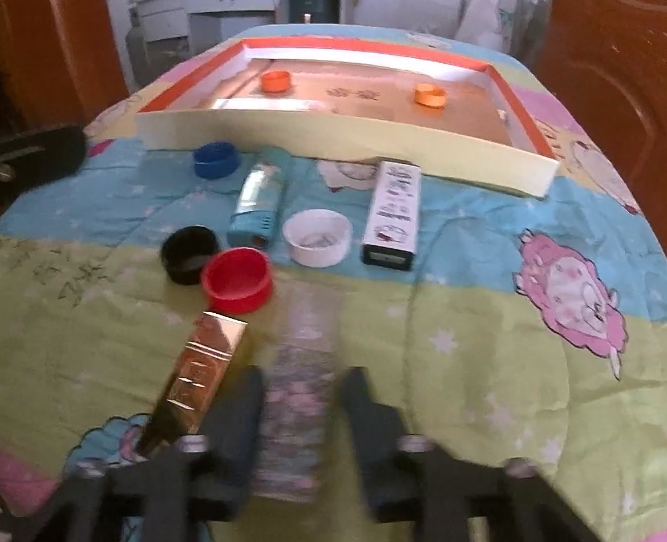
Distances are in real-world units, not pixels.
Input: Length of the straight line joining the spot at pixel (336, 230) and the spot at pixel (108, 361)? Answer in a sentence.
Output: The actual distance between the spot at pixel (336, 230) and the spot at pixel (108, 361) is close to 12.1 cm.
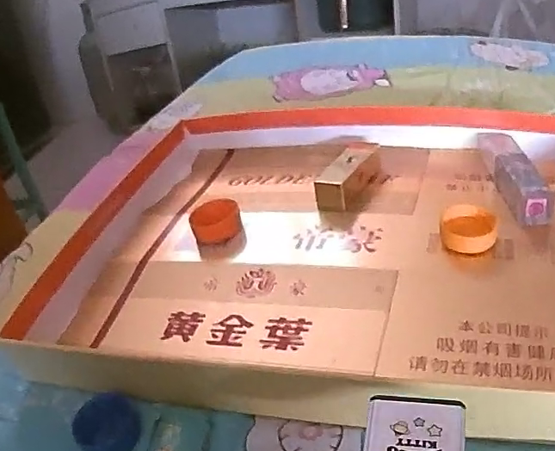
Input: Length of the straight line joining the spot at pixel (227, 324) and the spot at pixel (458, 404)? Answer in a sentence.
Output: The actual distance between the spot at pixel (227, 324) and the spot at pixel (458, 404) is close to 14.8 cm.
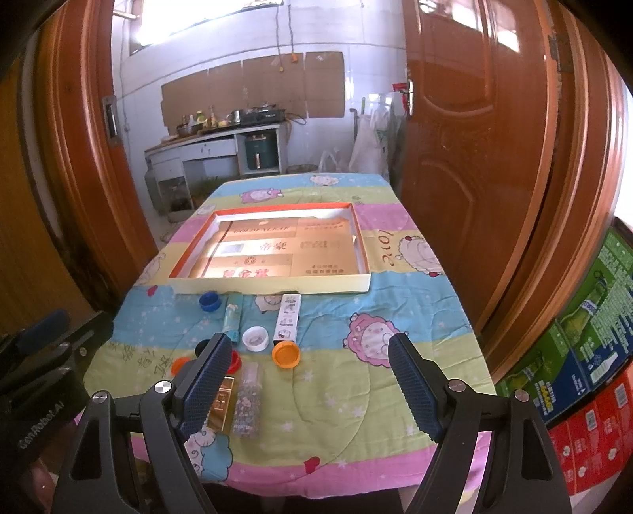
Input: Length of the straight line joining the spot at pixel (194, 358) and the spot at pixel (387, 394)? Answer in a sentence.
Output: The actual distance between the spot at pixel (194, 358) and the spot at pixel (387, 394) is close to 22.4 cm.
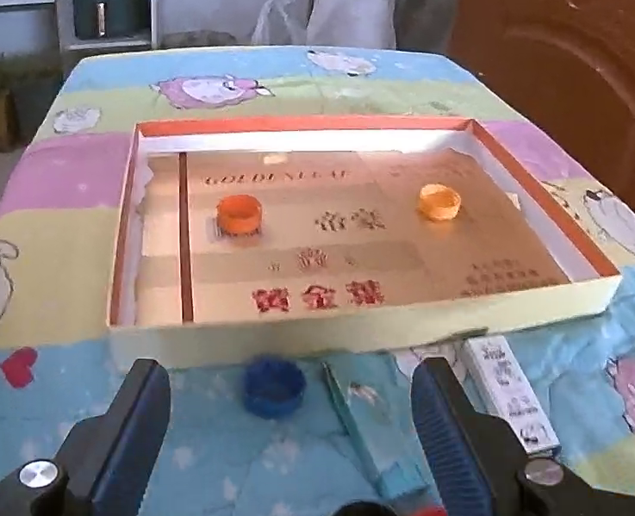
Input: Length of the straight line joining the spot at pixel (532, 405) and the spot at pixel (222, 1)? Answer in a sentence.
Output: The actual distance between the spot at pixel (532, 405) and the spot at pixel (222, 1) is close to 207.8 cm.
